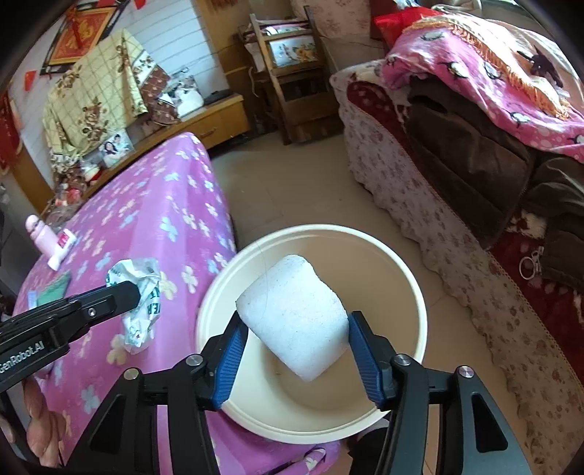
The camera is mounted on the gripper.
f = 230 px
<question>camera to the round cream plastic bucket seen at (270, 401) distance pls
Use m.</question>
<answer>About 0.244 m.</answer>
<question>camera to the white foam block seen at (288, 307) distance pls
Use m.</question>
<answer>About 0.104 m.</answer>
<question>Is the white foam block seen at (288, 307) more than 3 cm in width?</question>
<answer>Yes.</answer>
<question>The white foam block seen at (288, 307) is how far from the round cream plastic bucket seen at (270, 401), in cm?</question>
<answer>About 21.2 cm.</answer>
